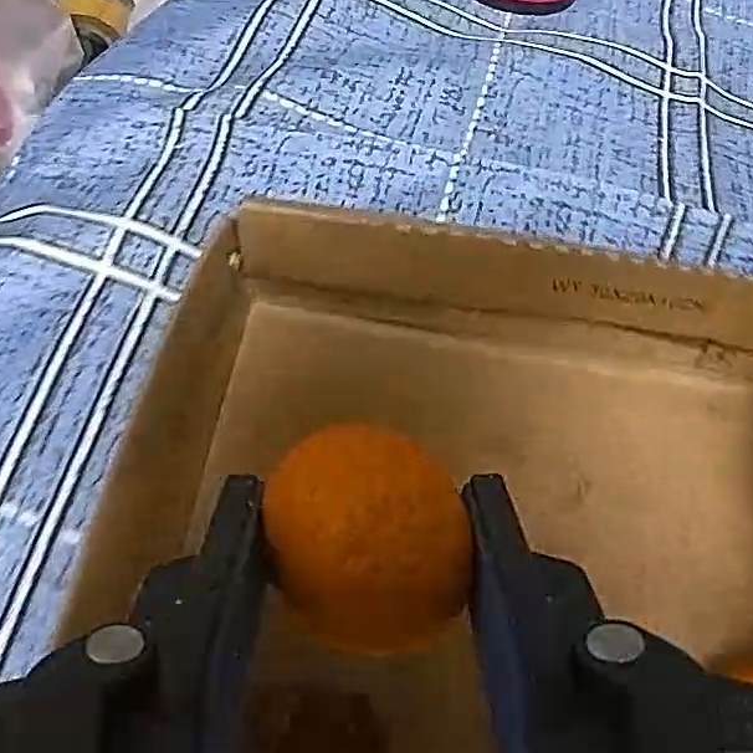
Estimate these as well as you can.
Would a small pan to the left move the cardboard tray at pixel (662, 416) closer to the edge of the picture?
yes
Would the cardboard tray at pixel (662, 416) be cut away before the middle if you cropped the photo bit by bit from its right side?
yes
